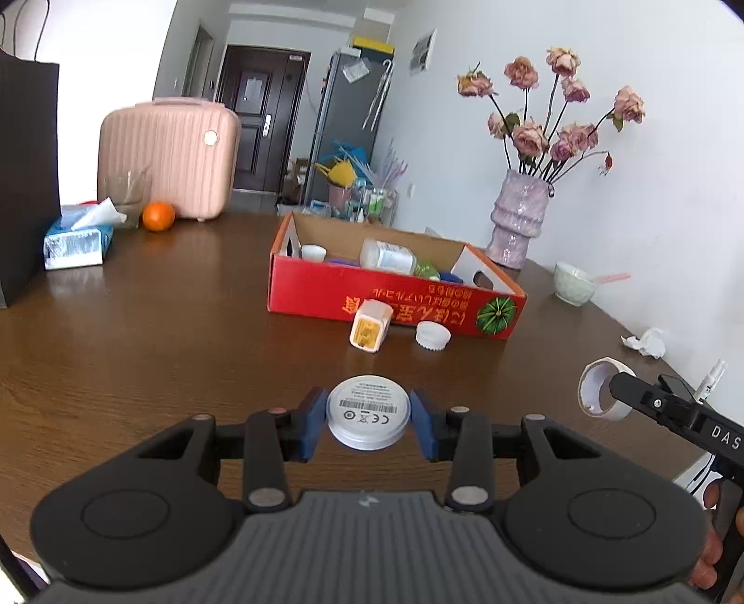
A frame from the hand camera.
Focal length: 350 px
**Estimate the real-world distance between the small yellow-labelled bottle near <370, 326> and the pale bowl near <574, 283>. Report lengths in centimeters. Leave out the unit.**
54.5

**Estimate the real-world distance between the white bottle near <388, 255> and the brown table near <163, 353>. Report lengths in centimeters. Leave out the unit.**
36.7

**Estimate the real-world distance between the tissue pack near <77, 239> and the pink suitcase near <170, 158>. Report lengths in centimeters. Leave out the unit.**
27.3

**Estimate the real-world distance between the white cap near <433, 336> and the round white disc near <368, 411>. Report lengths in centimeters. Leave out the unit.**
27.6

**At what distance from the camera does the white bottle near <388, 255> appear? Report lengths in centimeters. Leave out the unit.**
54.6

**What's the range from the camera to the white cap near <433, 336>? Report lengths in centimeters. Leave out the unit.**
39.5

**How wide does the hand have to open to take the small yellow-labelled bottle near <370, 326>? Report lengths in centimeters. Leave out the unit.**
3.7

